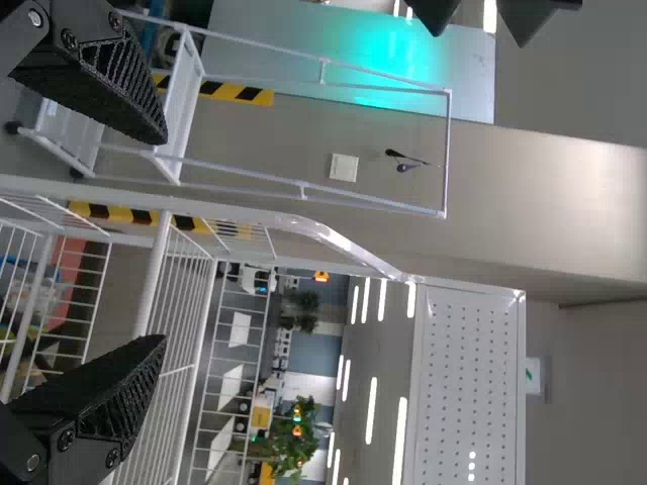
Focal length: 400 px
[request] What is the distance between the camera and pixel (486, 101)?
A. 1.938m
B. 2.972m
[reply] A
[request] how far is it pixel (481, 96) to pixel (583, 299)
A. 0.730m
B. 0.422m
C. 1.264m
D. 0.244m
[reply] C
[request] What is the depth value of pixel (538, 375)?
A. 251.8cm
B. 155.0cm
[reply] A
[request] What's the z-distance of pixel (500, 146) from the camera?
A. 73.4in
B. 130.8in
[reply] A
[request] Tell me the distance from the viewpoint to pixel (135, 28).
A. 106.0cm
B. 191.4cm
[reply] B
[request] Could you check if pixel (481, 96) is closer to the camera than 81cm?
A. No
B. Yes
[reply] A
